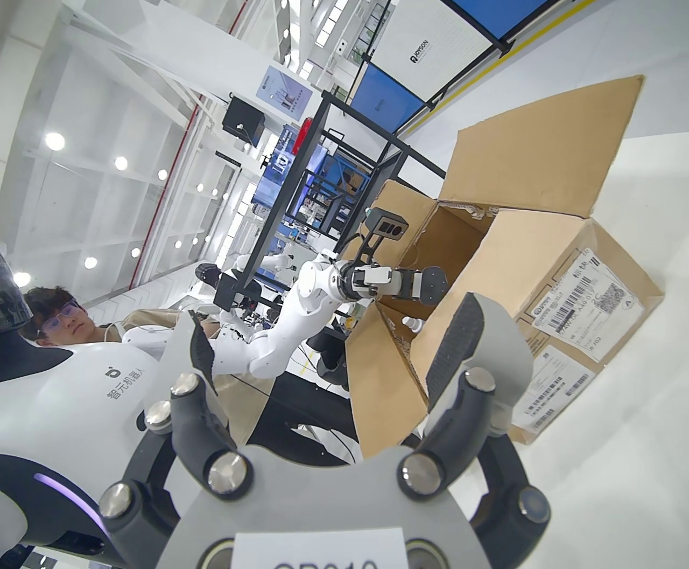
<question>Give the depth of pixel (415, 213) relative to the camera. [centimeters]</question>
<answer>About 52.7 centimeters.</answer>
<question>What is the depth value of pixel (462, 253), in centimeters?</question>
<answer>The camera is 54.4 centimeters from pixel (462, 253).</answer>
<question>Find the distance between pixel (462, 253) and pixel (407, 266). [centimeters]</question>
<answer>Somewhere around 11.7 centimeters.</answer>
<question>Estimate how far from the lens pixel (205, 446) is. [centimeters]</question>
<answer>About 6.4 centimeters from the camera.</answer>
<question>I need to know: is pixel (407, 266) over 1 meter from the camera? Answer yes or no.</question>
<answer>no</answer>
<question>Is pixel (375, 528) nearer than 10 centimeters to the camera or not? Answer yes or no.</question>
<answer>yes</answer>
